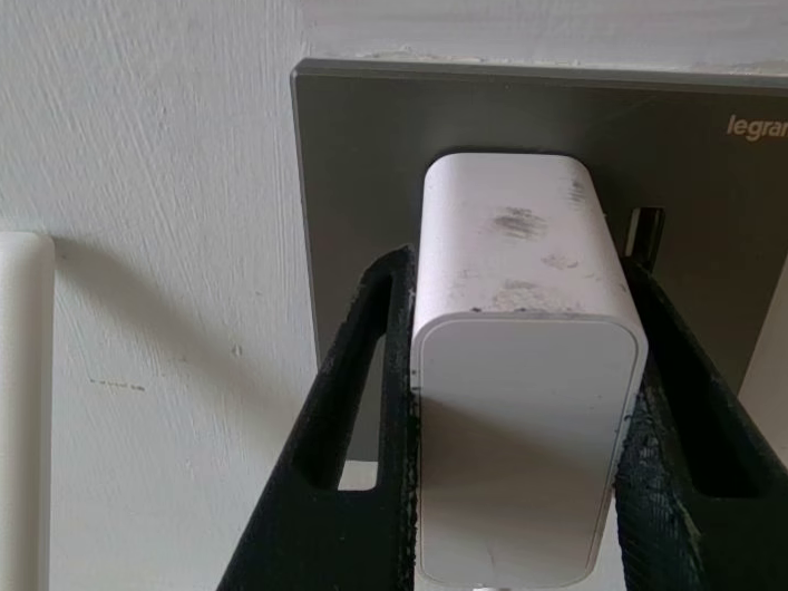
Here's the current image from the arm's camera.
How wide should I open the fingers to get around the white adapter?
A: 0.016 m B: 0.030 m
B
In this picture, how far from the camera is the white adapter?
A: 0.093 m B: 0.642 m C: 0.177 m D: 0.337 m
A
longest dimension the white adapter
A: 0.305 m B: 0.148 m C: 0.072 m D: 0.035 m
C
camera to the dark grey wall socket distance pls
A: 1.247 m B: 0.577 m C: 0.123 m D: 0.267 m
C
